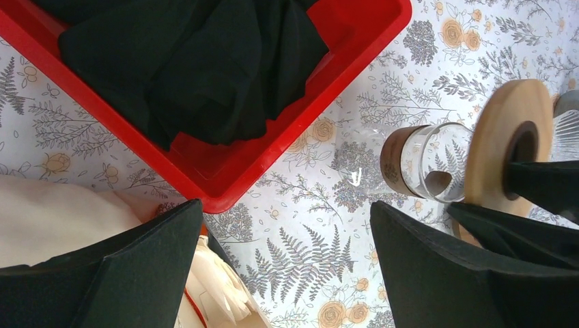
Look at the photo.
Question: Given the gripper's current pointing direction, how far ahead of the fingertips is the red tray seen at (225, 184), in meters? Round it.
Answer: 0.08 m

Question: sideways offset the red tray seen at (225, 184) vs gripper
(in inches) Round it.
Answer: 2 in to the left

